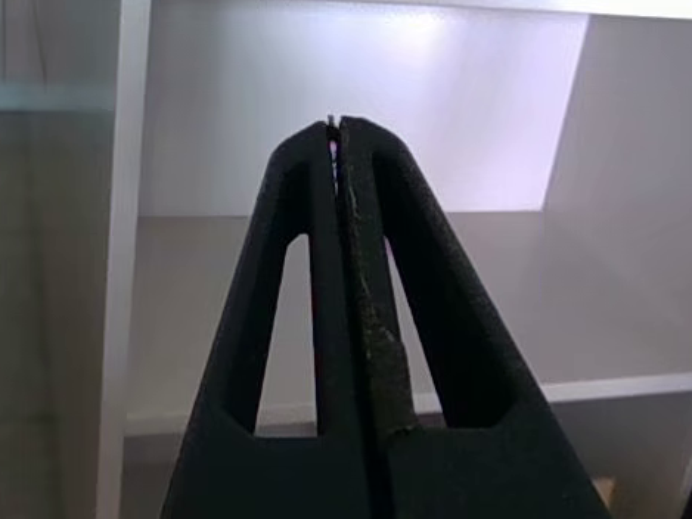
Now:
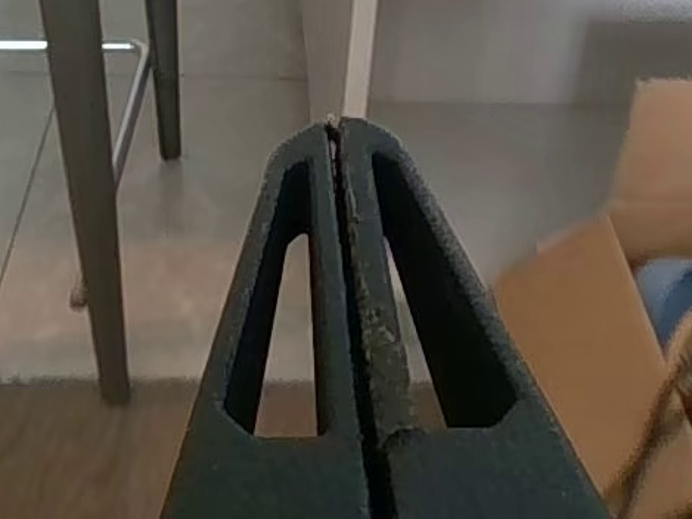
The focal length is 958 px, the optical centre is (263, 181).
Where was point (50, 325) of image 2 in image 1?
out of view
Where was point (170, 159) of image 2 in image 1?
out of view
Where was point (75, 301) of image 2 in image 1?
out of view
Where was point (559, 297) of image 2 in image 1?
out of view
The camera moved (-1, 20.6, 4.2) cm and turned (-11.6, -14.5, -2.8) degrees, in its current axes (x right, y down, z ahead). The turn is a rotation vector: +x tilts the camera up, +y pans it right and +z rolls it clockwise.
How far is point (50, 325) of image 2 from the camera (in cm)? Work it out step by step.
Match in image 1: out of view, so can't triangulate
Depth by eye: about 105.4 cm
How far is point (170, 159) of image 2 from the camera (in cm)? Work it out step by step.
Match in image 1: out of view, so can't triangulate
Depth by eye: about 130.9 cm
